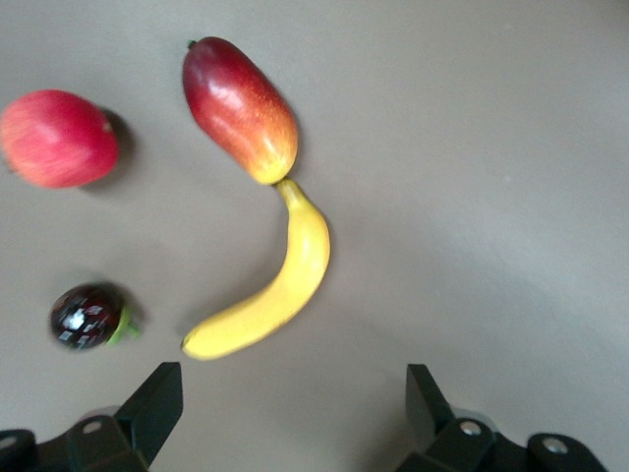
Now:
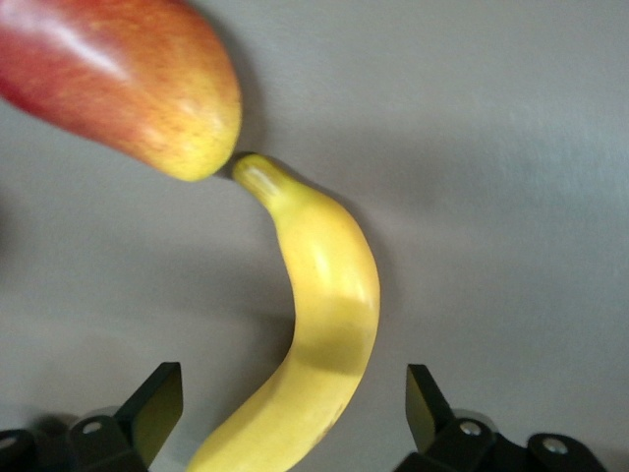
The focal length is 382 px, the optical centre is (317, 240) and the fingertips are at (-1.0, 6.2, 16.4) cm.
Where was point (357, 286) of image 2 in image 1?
[317, 260]
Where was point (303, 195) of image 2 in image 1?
[307, 206]
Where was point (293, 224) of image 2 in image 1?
[298, 218]
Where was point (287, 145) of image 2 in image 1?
[307, 180]
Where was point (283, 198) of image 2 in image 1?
[297, 204]
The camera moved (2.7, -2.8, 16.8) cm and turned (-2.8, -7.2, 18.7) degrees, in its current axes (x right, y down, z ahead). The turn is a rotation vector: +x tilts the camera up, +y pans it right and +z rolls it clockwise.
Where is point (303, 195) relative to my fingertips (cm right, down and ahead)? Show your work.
Match in image 1: (307, 206)
Lens distortion: small
Corrected for the turn = (307, 206) rotated by (2.8, 7.2, -18.7) degrees = (341, 185)
Disparity in x = 341 − 303 = 38 px
Pixels from centre = 341 − 317 = 24 px
Depth = (focal length × move right − pixels from centre × move ahead) ÷ disparity = (382 × 2.7 − 24 × 16.8) ÷ 38 = (1031.4 − 403.2) ÷ 38 = 628.2 ÷ 38 = 16.5 cm
Right of the camera = (x − centre x) × depth ÷ focal length = (303 − 317) × 16.5 ÷ 382 = -0.6 cm
Down from the camera = (y − centre y) × depth ÷ focal length = (195 − 240) × 16.5 ÷ 382 = -1.9 cm
From the fingertips = (right, down, depth) − fingertips = (-0.6, -1.9, 16.5) − (-1.0, 6.2, 16.4) = (0.4, -8.1, 0.1) cm
Would closing now pinch that exact spot? no
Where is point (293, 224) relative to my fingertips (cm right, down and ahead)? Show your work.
Match in image 1: (298, 218)
Lens distortion: small
Corrected for the turn = (298, 218) rotated by (2.8, 7.2, -18.7) degrees = (336, 199)
Disparity in x = 336 − 293 = 43 px
Pixels from centre = 336 − 317 = 19 px
Depth = (focal length × move right − pixels from centre × move ahead) ÷ disparity = (382 × 2.7 − 19 × 16.8) ÷ 43 = (1031.4 − 319.2) ÷ 43 = 712.2 ÷ 43 = 16.6 cm
Right of the camera = (x − centre x) × depth ÷ focal length = (293 − 317) × 16.6 ÷ 382 = -1.0 cm
Down from the camera = (y − centre y) × depth ÷ focal length = (224 − 240) × 16.6 ÷ 382 = -0.7 cm
From the fingertips = (right, down, depth) − fingertips = (-1.0, -0.7, 16.6) − (-1.0, 6.2, 16.4) = (0.0, -6.9, 0.2) cm
Would closing now pinch that exact spot? no
